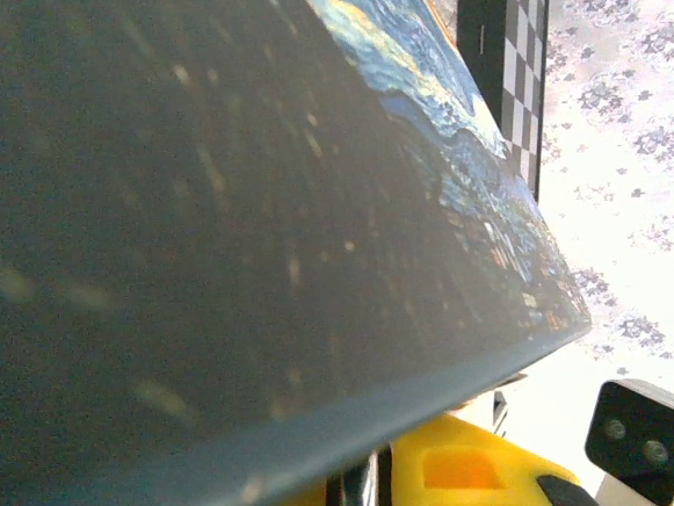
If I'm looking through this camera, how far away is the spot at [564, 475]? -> 0.063 metres
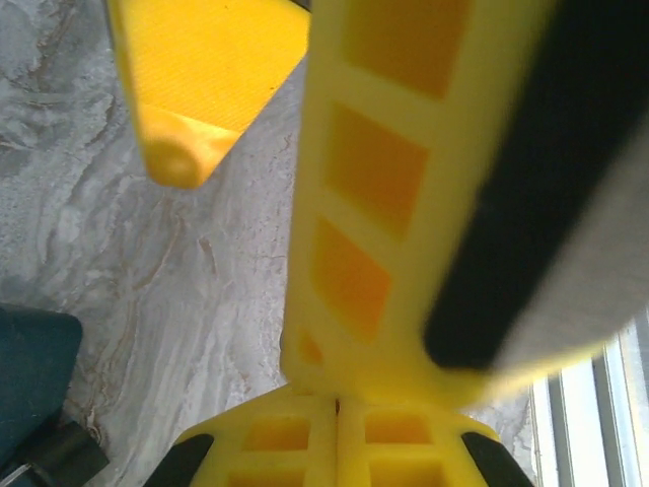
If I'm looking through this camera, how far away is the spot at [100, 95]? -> 0.265 metres
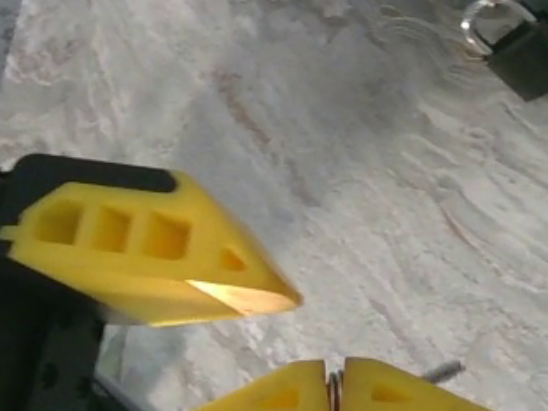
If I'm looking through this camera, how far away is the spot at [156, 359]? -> 0.455 metres
